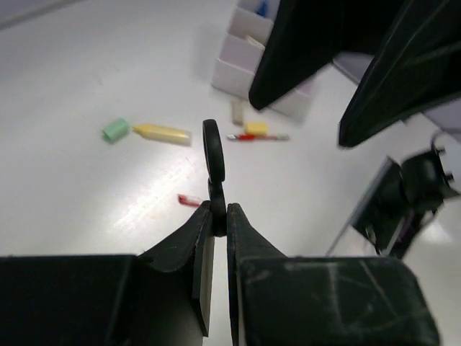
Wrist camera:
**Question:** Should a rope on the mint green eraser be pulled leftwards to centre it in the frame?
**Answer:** No

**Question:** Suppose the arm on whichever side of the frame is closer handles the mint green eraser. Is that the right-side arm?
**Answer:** No

